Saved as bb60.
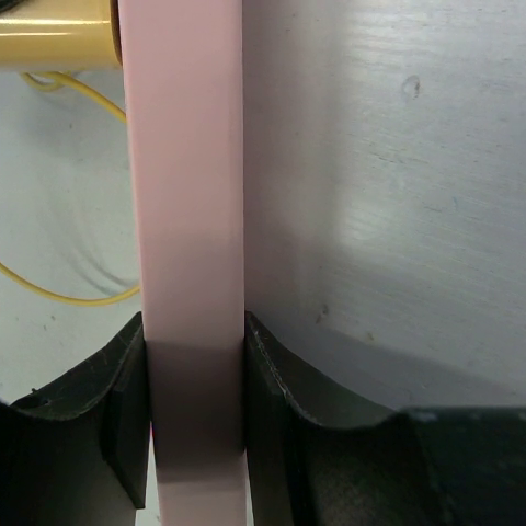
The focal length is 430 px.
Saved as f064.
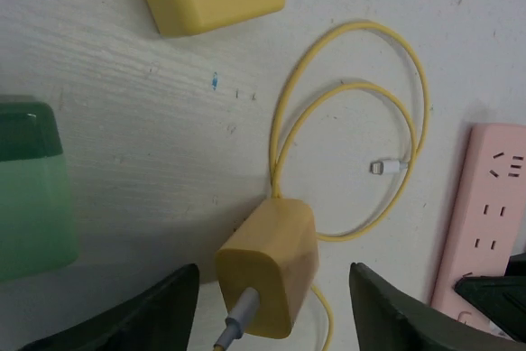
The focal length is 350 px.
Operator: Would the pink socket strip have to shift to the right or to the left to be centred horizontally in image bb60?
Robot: right
